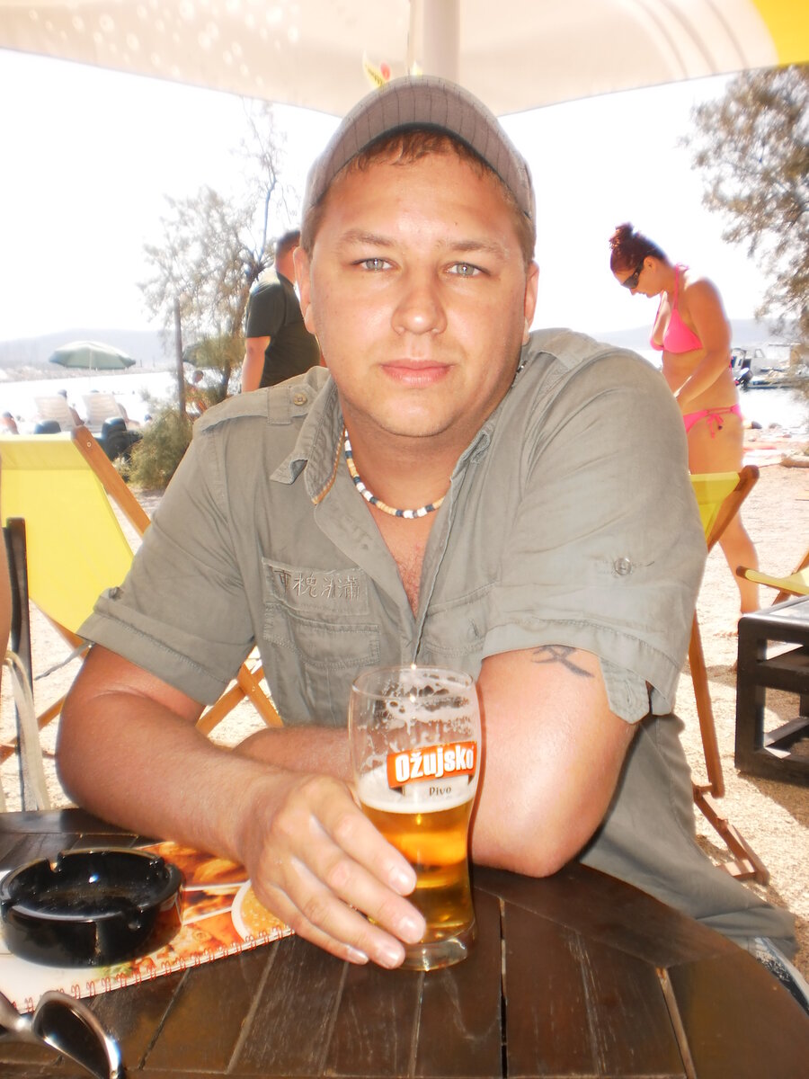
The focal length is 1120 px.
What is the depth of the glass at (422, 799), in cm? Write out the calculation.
Endpoints: (414, 665), (414, 969)
Real span ≈ 17.7 cm
Apparent span = 969 - 665 = 304 px
Distance from the camera = focal length * real span / apparent span = 1120 * 17.7 / 304 = 65.2 cm
